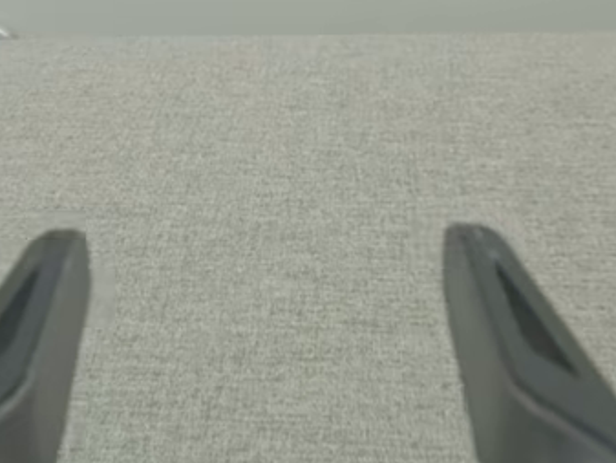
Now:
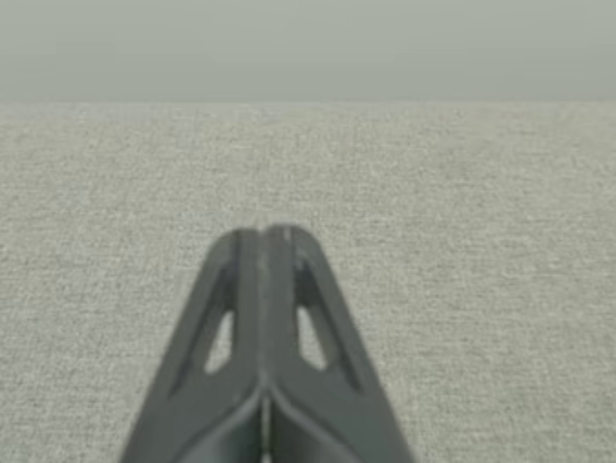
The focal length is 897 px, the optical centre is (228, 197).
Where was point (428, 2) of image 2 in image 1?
out of view
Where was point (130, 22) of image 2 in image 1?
out of view
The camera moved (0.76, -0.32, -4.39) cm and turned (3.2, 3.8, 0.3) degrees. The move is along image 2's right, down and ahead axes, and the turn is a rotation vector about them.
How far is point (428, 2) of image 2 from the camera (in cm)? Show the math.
Same point in image 1: out of view, so can't triangulate
Depth ≈ 59.4 cm
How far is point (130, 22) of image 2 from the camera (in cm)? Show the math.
Same point in image 1: out of view, so can't triangulate
Depth ≈ 63.0 cm
